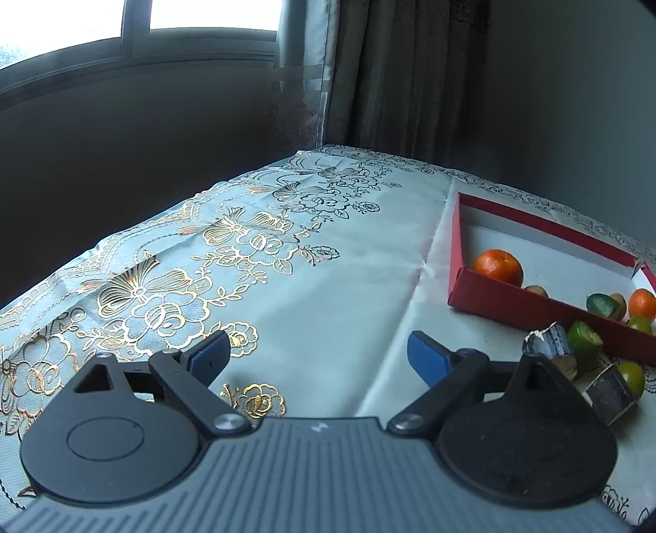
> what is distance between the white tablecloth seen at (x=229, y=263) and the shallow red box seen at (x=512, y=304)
0.220 m.
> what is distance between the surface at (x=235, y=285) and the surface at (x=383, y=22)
0.717 m.
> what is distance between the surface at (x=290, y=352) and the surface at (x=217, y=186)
0.293 m.
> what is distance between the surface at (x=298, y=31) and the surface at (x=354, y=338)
0.732 m.
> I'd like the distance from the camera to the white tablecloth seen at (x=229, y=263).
0.241 m.
